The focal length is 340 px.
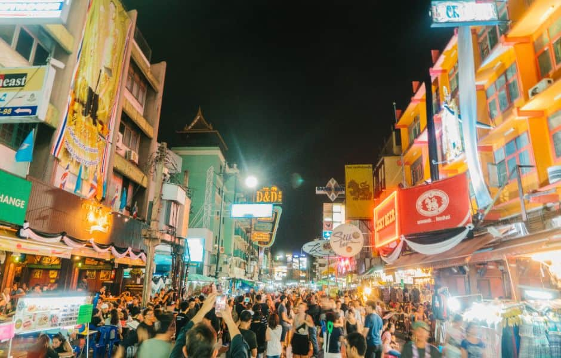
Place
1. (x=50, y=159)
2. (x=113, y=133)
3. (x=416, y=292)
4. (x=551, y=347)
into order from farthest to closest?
(x=416, y=292), (x=113, y=133), (x=50, y=159), (x=551, y=347)

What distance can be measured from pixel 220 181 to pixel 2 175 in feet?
131

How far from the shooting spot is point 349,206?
25922 millimetres

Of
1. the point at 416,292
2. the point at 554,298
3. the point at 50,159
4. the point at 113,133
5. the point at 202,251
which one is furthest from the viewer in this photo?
the point at 202,251

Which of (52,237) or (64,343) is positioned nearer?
(64,343)

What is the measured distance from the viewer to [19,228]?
11312 millimetres

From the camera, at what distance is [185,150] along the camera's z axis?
47.6 meters

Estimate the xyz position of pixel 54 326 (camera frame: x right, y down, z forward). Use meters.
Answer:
(-4.91, 3.20, 7.46)

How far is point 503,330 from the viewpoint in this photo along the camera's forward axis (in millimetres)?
6410

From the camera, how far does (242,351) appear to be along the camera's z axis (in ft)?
12.3

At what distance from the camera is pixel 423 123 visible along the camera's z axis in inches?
840

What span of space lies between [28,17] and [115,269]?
19044 millimetres

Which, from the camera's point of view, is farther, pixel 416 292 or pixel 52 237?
pixel 416 292

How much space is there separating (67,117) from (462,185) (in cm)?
1514

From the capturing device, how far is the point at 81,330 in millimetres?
10188

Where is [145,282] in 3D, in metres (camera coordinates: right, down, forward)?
(-6.01, 4.62, 15.36)

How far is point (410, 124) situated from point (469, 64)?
555 inches

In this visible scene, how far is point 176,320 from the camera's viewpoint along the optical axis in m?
9.15

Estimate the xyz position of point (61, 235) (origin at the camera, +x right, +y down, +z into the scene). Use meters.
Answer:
(-7.76, 2.00, 12.20)

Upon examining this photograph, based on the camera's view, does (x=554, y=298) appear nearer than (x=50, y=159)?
Yes

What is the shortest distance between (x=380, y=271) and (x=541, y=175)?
10054 mm

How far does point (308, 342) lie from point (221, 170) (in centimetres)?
4214

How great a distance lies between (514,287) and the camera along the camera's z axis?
7590 millimetres
